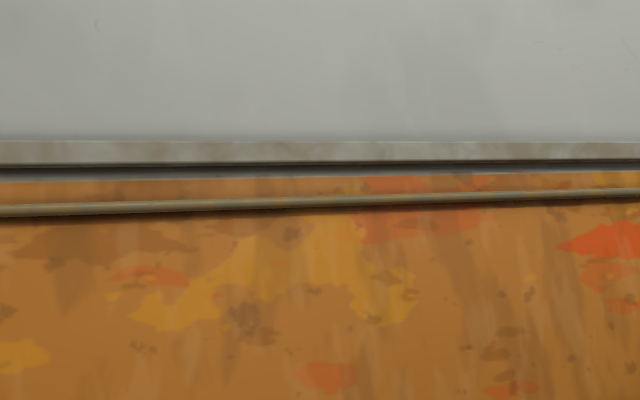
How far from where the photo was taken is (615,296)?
810mm

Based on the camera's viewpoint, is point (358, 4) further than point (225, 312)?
Yes

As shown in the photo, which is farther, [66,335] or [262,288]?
[262,288]

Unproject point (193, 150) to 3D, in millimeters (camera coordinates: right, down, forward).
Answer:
(-153, -60, 666)

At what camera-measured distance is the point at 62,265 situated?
0.62m

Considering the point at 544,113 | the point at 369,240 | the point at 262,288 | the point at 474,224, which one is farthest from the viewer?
the point at 544,113

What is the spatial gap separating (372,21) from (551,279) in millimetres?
449

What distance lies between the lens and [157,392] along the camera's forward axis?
0.62 m

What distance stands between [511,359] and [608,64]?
506 millimetres

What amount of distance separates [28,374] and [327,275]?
0.35 m

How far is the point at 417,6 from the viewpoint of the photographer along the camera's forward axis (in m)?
0.82

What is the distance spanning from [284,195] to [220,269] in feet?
0.40

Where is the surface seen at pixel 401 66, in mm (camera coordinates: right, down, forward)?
(117, -191, 788)

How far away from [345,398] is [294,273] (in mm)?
164

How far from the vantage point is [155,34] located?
699mm

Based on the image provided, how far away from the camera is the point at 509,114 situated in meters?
0.82

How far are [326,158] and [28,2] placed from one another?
0.41 m

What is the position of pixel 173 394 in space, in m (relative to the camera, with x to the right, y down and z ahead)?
(-0.166, 0.220, 0.623)

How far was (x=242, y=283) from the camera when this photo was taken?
66.8 cm

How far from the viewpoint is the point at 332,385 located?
2.208 feet

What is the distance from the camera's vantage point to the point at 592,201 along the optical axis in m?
0.83

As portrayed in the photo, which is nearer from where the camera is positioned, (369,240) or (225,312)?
(225,312)

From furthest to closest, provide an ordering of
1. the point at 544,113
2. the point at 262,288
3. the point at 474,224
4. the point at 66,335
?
the point at 544,113
the point at 474,224
the point at 262,288
the point at 66,335
